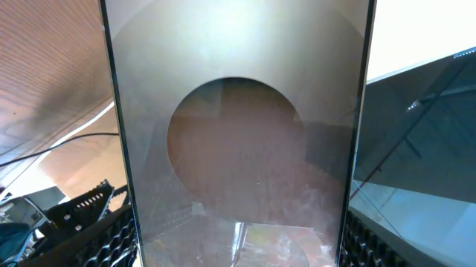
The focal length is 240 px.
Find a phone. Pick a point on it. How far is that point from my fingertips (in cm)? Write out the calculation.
Where the fingertips would meet: pixel (237, 219), depth ≈ 9.5 cm
Phone: pixel (239, 71), depth ≈ 7.5 cm
Ahead = object depth − fingertip depth = 7.5 − 9.5 = -2.0 cm
Right of the fingertips ≈ 0.1 cm
Down from the fingertips ≈ -5.3 cm
Distance = √(ahead² + right² + down²) = √((-2.0)² + 0.1² + (-5.3)²) = 5.7 cm
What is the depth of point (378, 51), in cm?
48.5
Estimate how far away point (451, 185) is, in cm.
226.0
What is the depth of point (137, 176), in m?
0.086
